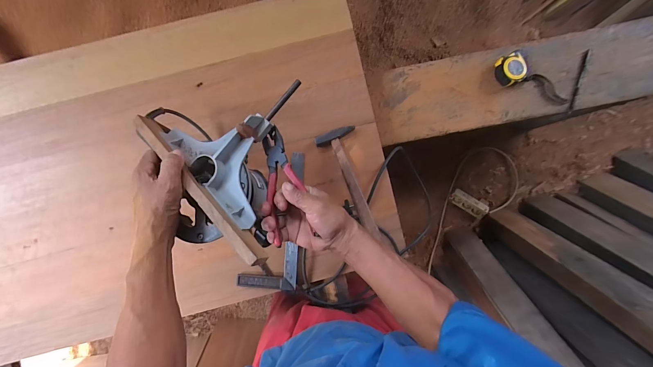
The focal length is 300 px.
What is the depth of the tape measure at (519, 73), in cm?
69.5
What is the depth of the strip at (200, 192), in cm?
42.4
